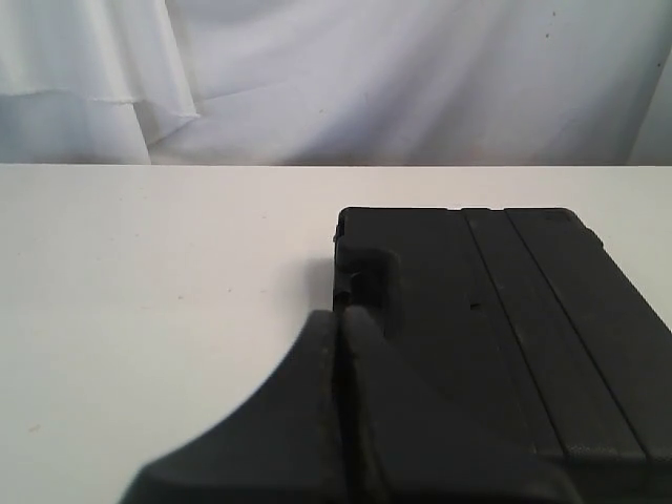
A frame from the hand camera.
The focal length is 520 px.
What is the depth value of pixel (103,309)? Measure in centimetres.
Approximately 44.0cm.

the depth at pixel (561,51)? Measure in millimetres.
Approximately 807mm.

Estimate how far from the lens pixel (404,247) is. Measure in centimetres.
Approximately 40.8cm.

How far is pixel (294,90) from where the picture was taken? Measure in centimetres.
Approximately 83.0cm.

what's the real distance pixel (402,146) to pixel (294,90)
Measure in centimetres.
Approximately 20.2cm.

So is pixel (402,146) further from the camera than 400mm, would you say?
Yes.

